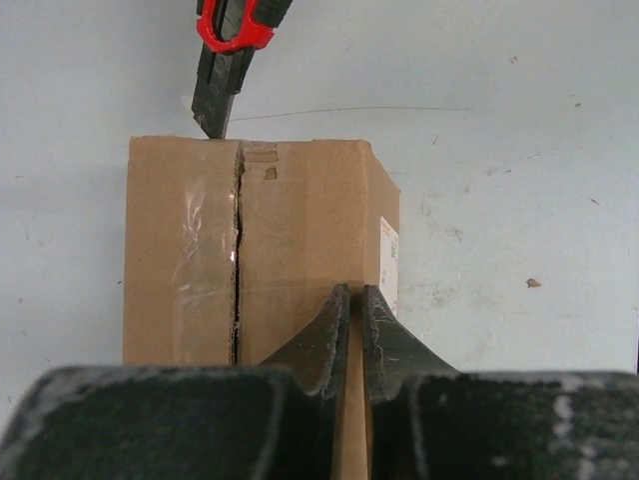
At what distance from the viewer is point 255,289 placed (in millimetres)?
154

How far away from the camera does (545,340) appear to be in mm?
228

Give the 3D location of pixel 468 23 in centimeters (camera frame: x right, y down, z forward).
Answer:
(9.0, -13.0, 24.9)

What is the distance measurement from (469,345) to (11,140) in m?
0.41

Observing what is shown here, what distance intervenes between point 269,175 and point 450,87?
15.5cm

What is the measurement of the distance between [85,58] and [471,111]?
311 mm

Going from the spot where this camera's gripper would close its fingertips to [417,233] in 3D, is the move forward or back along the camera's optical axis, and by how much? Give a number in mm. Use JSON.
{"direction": "forward", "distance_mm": 109}

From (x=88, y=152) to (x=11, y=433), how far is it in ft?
1.23

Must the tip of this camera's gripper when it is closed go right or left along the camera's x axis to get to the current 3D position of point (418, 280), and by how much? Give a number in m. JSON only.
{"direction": "right", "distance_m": 0.048}

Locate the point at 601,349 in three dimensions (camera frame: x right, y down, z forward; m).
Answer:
(0.153, 0.059, 0.217)

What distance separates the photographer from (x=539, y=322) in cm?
23.0

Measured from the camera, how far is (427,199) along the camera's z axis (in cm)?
25.6

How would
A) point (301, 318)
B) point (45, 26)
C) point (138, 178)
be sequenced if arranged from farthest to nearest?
point (45, 26), point (138, 178), point (301, 318)

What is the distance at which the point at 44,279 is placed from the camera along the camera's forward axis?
0.38 metres

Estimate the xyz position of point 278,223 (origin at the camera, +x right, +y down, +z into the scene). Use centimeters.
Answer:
(-1.4, -0.6, 15.2)

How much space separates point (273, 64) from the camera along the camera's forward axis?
0.981 feet

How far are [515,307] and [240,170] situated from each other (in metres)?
0.17

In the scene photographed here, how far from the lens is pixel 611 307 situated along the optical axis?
0.22m

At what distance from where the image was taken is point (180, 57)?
1.081 feet

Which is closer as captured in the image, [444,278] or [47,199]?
[444,278]

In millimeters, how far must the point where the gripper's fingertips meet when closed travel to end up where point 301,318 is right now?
21

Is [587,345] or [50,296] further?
[50,296]

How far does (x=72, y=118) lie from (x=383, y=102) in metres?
0.26

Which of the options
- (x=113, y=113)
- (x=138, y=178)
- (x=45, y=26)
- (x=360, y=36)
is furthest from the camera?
(x=45, y=26)

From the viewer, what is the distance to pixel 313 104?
0.29 m

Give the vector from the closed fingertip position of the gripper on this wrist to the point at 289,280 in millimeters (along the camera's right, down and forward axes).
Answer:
(-23, -4, 2)
